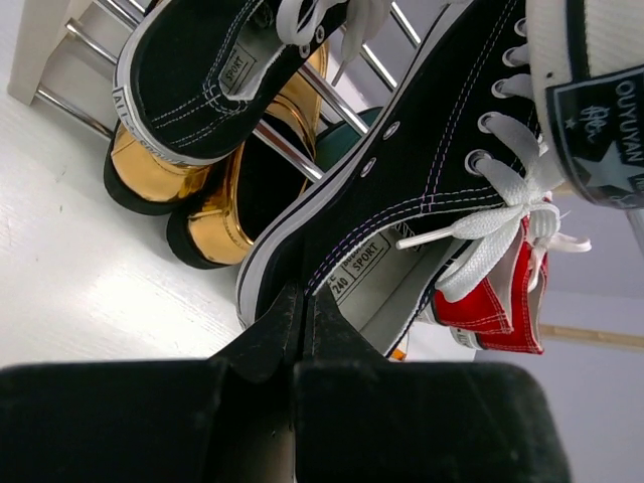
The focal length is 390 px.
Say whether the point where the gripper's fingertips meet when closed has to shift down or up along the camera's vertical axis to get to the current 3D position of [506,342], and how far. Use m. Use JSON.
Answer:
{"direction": "down", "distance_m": 0.064}

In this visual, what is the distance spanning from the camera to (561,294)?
79.2cm

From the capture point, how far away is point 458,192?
12.8cm

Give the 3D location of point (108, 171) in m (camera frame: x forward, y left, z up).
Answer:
(0.301, 0.167, 0.058)

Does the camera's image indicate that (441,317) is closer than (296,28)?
No

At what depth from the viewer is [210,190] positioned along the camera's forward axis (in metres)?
0.314

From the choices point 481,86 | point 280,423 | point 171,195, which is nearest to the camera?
point 280,423

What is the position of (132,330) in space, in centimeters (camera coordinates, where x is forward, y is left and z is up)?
(35.9, 17.7, -7.7)

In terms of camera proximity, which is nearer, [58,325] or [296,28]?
[296,28]

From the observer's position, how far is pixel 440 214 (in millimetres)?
140

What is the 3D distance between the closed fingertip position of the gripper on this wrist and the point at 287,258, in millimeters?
16

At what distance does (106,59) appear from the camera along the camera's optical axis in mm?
347

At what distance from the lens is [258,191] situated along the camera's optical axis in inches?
12.61

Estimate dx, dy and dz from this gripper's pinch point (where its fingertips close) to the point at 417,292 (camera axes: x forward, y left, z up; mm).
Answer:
(3, -42, -1)

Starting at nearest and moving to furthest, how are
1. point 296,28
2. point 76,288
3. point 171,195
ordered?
point 296,28 < point 171,195 < point 76,288

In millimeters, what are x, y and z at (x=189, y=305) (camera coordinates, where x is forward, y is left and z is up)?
(397, 136, -59)

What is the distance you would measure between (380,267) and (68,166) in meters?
0.302

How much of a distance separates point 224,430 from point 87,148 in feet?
1.211

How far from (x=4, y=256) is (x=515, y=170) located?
354 mm

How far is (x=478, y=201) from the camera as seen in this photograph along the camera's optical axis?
127 mm

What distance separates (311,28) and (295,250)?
0.097 m

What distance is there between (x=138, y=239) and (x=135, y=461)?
371mm

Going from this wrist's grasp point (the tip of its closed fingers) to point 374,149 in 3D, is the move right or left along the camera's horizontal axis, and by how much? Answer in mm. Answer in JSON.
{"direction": "right", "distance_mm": 24}

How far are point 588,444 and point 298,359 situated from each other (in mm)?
765

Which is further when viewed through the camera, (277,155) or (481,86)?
(277,155)

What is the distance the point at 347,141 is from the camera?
1.428ft

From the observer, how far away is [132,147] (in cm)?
26.5
